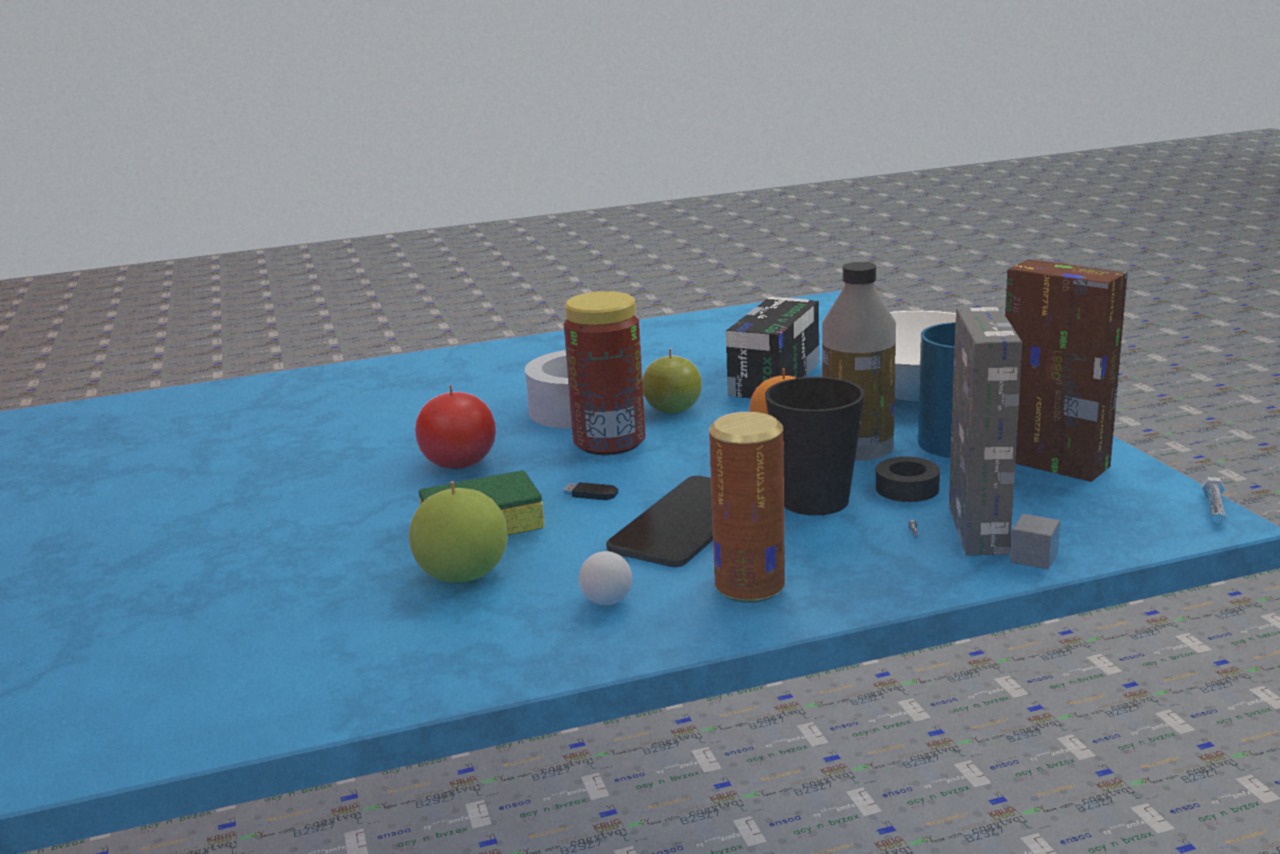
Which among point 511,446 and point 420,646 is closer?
point 420,646

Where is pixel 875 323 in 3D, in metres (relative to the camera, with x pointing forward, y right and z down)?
(1.143, 0.209, -0.092)

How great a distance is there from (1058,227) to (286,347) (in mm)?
2854

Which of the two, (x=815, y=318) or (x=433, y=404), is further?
(x=815, y=318)

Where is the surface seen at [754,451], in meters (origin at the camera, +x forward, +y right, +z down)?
(0.905, 0.080, 0.017)

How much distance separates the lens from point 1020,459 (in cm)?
115.4

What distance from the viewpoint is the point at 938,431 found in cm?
117.7

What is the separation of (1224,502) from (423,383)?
0.830m

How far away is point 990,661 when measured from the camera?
2.139 metres

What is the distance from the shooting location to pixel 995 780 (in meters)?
1.851

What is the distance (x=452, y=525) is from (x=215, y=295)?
12.877 ft

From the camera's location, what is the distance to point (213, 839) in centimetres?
182.4

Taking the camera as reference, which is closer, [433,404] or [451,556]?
[451,556]

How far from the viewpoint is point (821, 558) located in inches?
39.85

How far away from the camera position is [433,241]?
5207mm

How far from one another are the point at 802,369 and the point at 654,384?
187 mm

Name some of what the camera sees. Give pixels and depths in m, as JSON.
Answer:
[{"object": "box", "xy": [772, 344], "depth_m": 1.316}, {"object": "bottle", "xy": [864, 355], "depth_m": 1.148}]

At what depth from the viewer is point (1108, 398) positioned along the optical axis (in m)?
1.102
